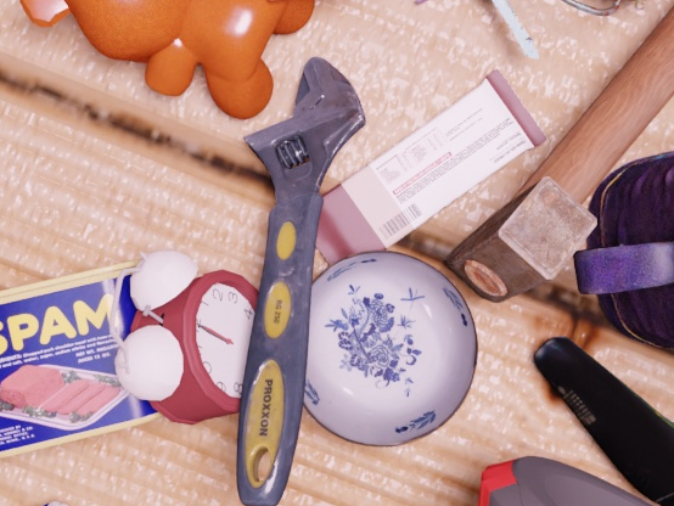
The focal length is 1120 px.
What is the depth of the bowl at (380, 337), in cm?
67.4
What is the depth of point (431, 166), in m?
0.693
